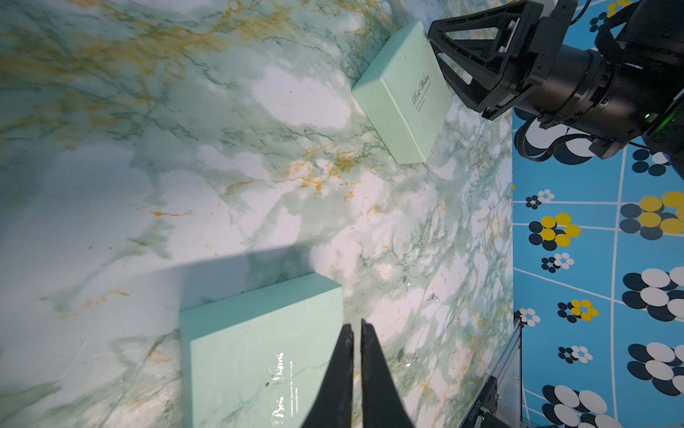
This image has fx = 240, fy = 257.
**Question:** To reach the mint jewelry box at <402, 92>, how far do I go left or right, up or down, forward or back, in cm? A rough figure will do.
**Answer:** Right 5 cm; up 7 cm; forward 17 cm

